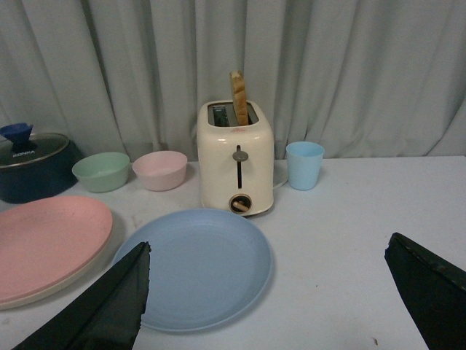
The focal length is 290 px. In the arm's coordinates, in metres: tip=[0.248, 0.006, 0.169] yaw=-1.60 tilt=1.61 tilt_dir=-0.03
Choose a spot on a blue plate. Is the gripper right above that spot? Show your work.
Blue plate: pixel (211, 257)
Spot straight below the gripper: below the image
Offset right in the image ≈ -0.049 m
Offset up in the image ≈ 0.259 m
Image right, in the arm's axes = (cos(yaw), sin(yaw)) = (cos(-1.60), sin(-1.60)) = (-0.029, -1.000)
Image up, in the arm's axes = (-sin(yaw), cos(yaw)) = (1.000, -0.029)
Move = offset right × image right + offset up × image up = -0.049 × (-0.029, -1.000) + 0.259 × (1.000, -0.029) = (0.260, 0.041) m
Goal = tip + move = (0.248, 0.006) + (0.260, 0.041) = (0.508, 0.047) m
Length of the move = √(0.260² + 0.041²) = 0.263 m
Lined up (within 0.02 m)? 0.263 ≥ 0.02, so no
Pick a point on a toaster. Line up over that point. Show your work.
Toaster: pixel (235, 153)
Spot straight below the gripper: below the image
Offset right in the image ≈ -0.008 m
Offset up in the image ≈ 0.336 m
Image right, in the arm's axes = (cos(yaw), sin(yaw)) = (cos(-1.60), sin(-1.60)) = (-0.029, -1.000)
Image up, in the arm's axes = (-sin(yaw), cos(yaw)) = (1.000, -0.029)
Move = offset right × image right + offset up × image up = -0.008 × (-0.029, -1.000) + 0.336 × (1.000, -0.029) = (0.336, -0.002) m
Goal = tip + move = (0.248, 0.006) + (0.336, -0.002) = (0.584, 0.004) m
Length of the move = √(0.336² + (-0.002)²) = 0.336 m
Lined up before moving (within 0.02 m)? 0.336 ≥ 0.02, so no
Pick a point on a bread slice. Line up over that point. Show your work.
Bread slice: pixel (238, 87)
Spot straight below the gripper: below the image
Offset right in the image ≈ -0.001 m
Offset up in the image ≈ 0.437 m
Image right, in the arm's axes = (cos(yaw), sin(yaw)) = (cos(-1.60), sin(-1.60)) = (-0.029, -1.000)
Image up, in the arm's axes = (-sin(yaw), cos(yaw)) = (1.000, -0.029)
Move = offset right × image right + offset up × image up = -0.001 × (-0.029, -1.000) + 0.437 × (1.000, -0.029) = (0.437, -0.012) m
Goal = tip + move = (0.248, 0.006) + (0.437, -0.012) = (0.685, -0.006) m
Length of the move = √(0.437² + (-0.012)²) = 0.437 m
Lined up before moving (within 0.02 m)? 0.437 ≥ 0.02, so no
